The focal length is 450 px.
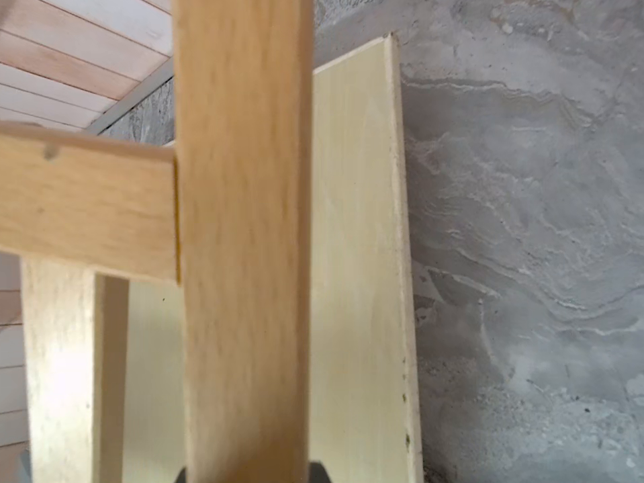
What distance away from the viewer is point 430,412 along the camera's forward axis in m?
0.26

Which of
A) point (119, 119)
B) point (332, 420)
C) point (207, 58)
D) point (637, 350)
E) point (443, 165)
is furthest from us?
point (119, 119)

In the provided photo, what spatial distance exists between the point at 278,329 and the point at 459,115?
225 mm

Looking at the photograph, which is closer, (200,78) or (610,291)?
(200,78)

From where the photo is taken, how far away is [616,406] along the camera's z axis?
0.21 meters

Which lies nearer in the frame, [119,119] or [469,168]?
[469,168]

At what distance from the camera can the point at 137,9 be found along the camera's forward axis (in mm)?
405

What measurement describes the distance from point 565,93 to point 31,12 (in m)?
0.45

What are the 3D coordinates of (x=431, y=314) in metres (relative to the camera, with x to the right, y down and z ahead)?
(0.059, 0.038, 0.264)

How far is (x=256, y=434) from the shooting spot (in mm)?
65

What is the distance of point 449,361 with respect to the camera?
0.842 ft

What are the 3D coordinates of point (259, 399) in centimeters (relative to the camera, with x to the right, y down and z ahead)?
(-0.9, 2.1, 6.4)

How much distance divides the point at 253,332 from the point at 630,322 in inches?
7.87

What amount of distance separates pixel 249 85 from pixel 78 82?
0.57 metres

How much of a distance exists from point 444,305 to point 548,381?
5.7cm

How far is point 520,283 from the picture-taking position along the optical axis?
0.24 metres

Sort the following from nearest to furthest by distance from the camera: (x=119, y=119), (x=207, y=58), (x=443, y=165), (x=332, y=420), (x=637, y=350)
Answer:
(x=207, y=58)
(x=637, y=350)
(x=332, y=420)
(x=443, y=165)
(x=119, y=119)

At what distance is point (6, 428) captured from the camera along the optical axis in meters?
0.69

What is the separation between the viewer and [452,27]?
264mm

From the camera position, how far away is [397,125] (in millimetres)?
223

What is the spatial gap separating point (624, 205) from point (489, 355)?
8.7 cm

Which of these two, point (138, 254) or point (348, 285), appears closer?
point (138, 254)

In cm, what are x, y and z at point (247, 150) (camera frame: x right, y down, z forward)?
(-1.0, -1.1, 6.0)
